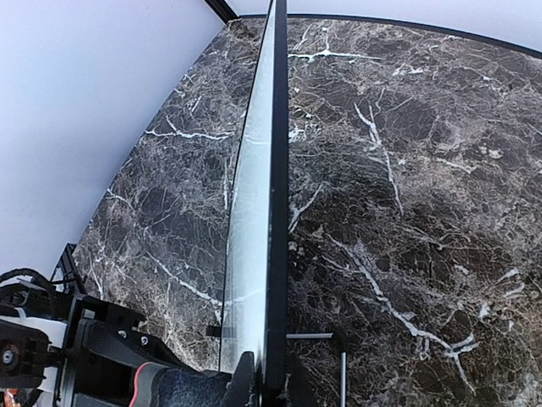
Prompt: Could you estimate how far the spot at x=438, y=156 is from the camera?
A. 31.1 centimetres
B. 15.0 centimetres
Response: A. 31.1 centimetres

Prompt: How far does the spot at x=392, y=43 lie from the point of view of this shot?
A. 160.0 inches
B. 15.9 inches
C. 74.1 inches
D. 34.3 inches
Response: B. 15.9 inches

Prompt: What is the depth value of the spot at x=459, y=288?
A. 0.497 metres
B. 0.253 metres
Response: B. 0.253 metres

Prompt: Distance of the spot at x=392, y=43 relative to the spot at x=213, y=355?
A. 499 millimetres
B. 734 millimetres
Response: A. 499 millimetres

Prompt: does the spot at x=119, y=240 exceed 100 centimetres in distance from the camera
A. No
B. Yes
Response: A. No

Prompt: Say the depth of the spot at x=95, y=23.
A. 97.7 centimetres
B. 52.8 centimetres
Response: B. 52.8 centimetres

